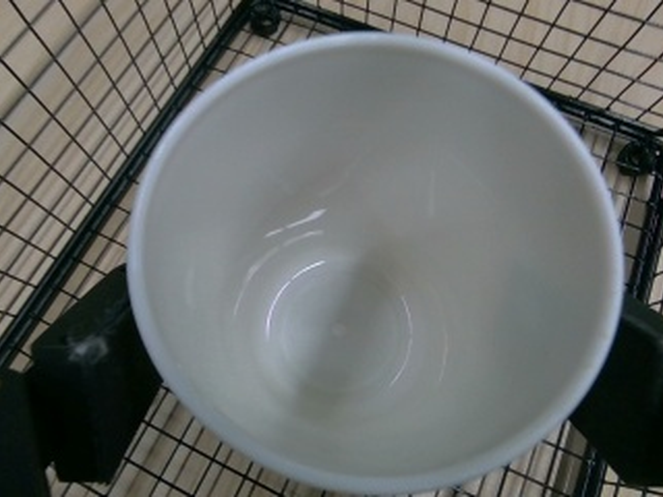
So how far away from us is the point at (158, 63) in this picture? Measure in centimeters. 20.9
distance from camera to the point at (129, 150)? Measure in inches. 7.6
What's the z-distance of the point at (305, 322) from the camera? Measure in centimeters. 12.6
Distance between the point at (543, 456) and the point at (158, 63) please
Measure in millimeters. 230
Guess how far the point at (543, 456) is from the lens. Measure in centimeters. 16.0
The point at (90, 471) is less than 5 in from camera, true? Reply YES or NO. YES.
